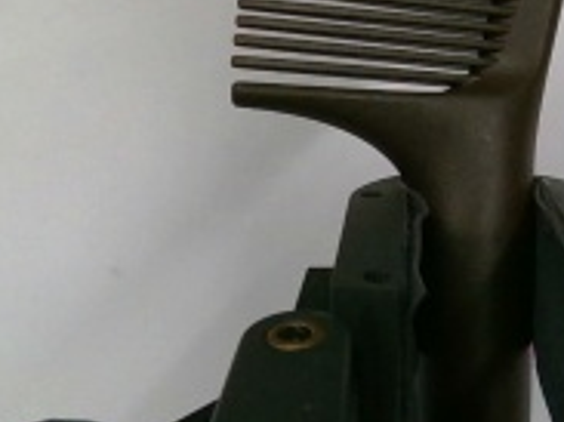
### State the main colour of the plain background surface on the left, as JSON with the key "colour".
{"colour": "white"}

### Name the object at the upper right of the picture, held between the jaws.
A comb

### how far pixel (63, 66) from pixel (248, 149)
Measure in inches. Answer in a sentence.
It comes to 2.3 in.

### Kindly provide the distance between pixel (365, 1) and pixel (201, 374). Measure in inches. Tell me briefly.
Best guess: 3.8 in.

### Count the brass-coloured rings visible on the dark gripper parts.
One ring

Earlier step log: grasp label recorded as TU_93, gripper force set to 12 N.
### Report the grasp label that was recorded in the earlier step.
The recorded grasp label was TU_93.

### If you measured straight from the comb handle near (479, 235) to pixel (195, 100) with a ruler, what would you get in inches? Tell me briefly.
Around 4.3 in.

